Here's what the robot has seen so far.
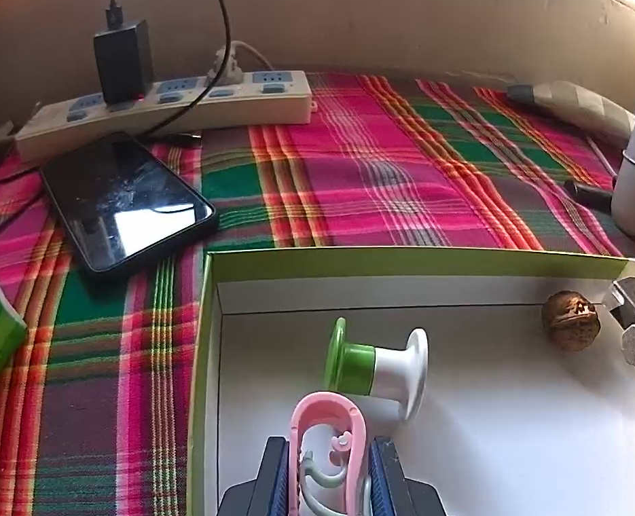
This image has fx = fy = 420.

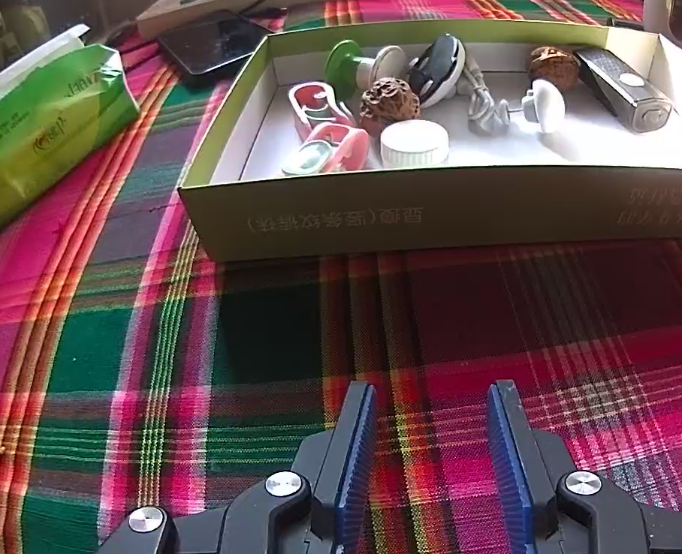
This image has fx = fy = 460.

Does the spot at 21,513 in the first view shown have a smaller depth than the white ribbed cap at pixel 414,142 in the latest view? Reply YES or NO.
YES.
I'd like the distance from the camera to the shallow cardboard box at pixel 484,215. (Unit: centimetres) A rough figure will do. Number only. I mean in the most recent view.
15
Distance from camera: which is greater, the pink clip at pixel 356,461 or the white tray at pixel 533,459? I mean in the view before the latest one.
white tray
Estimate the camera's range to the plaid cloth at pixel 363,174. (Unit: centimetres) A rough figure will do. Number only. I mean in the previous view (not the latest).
26
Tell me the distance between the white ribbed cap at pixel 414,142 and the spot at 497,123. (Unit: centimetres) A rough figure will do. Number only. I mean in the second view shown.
6
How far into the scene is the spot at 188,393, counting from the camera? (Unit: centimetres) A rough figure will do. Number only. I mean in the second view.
14
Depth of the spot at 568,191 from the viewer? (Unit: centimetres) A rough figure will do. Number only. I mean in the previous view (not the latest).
30
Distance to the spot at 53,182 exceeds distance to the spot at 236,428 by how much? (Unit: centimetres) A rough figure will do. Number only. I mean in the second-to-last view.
11
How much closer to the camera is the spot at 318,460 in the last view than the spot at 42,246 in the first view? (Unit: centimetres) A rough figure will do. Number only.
12
